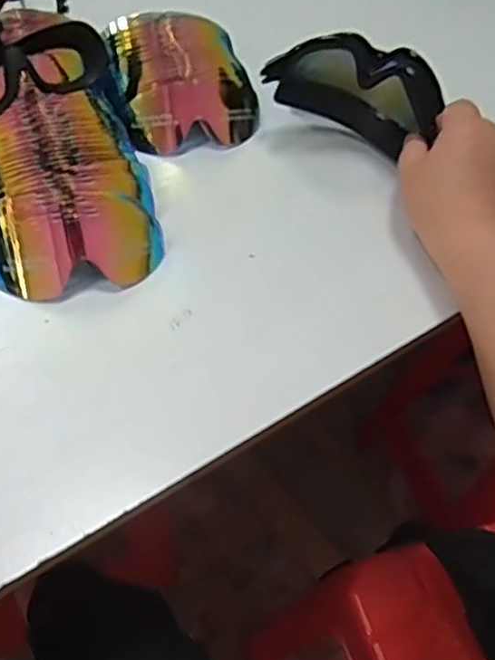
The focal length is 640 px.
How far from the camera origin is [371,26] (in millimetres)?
1089

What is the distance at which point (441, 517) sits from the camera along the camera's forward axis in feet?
3.620

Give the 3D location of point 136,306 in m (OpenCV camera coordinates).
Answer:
(-0.080, -0.015, 0.451)

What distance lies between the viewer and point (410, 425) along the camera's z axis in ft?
3.611

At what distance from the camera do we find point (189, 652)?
51.0cm

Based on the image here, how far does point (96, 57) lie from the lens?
1.754 ft

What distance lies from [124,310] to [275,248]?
0.128m

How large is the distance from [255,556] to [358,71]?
0.824m

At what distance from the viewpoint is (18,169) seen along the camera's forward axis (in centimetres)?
49.2

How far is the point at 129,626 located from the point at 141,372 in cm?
23.7

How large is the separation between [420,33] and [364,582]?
0.806 meters

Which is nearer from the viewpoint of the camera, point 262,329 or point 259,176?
point 262,329

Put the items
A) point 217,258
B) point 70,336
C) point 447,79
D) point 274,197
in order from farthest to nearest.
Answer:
1. point 447,79
2. point 274,197
3. point 217,258
4. point 70,336

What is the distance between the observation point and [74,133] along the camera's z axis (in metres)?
0.491

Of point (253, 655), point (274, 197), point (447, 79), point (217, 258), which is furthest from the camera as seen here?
point (447, 79)

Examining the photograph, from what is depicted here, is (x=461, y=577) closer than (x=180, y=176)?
No

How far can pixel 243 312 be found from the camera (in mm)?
460

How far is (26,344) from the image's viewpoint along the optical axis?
0.429 metres

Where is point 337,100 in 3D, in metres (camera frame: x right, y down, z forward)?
(0.070, -0.186, 0.574)

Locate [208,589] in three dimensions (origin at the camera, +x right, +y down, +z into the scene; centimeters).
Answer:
(-6.5, 43.6, 103.1)

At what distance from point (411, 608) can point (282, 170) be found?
1.500 feet

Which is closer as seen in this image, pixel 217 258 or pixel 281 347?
pixel 281 347

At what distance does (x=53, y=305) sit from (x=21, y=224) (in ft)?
0.228
